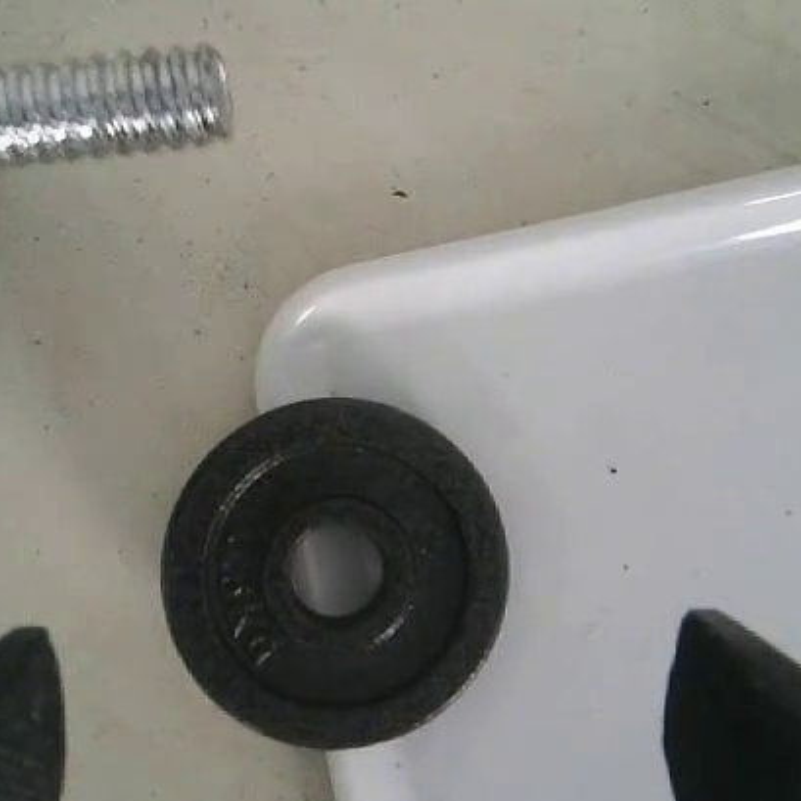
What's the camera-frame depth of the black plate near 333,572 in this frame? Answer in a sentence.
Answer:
Seen from the camera, the black plate near 333,572 lies at a depth of 25.9 cm.
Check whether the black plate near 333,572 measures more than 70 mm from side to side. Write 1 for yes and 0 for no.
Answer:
1
